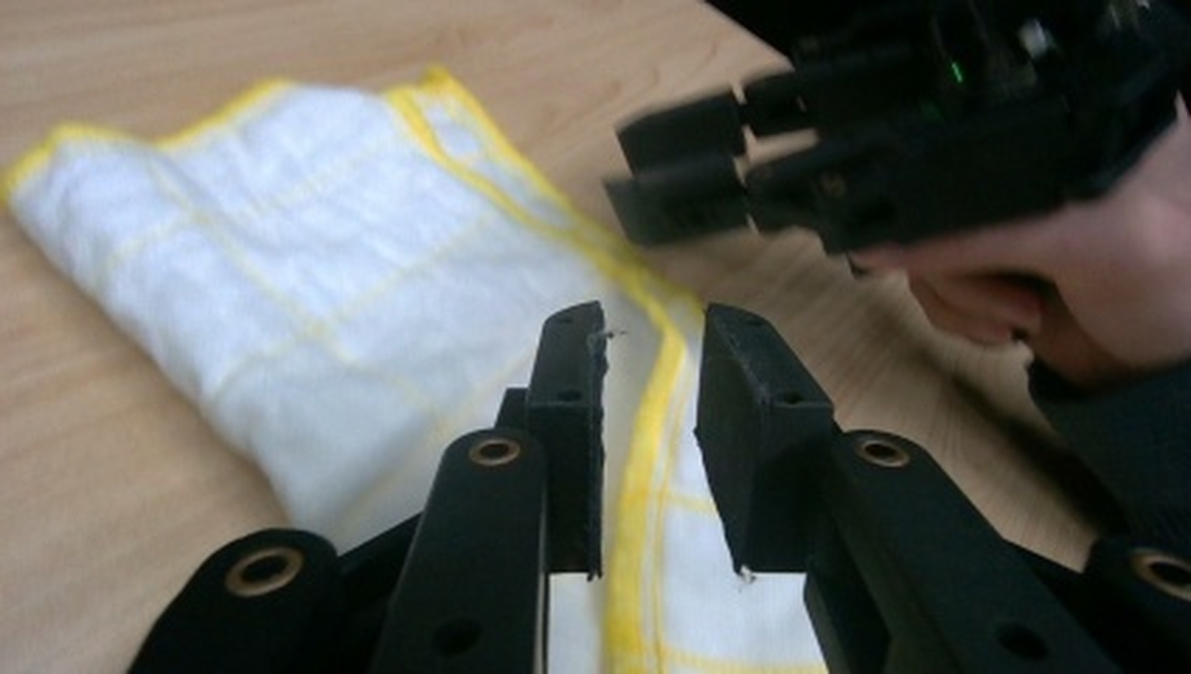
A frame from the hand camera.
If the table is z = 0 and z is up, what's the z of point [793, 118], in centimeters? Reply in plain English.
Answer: Measured up from the table, point [793, 118] is at 6.3 centimeters.
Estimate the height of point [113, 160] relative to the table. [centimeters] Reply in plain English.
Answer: Point [113, 160] is 2.0 centimeters above the table.
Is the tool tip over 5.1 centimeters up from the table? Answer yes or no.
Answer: yes
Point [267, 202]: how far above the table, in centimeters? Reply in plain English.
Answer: Point [267, 202] is 1.7 centimeters above the table.
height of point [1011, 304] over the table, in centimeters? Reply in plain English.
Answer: Relative to the table, the height of point [1011, 304] is 5.6 centimeters.
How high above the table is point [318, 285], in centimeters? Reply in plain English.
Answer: Point [318, 285] is 1.7 centimeters above the table.
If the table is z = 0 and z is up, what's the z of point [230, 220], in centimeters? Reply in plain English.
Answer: Point [230, 220] is 1.8 centimeters above the table.
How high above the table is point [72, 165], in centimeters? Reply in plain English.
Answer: Relative to the table, the height of point [72, 165] is 1.9 centimeters.
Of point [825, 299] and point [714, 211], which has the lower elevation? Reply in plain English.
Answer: The one that's lower is point [825, 299].
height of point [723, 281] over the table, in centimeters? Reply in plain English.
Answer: Point [723, 281] is 0.0 centimeters above the table.
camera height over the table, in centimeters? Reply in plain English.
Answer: The camera is 15.6 centimeters above the table.
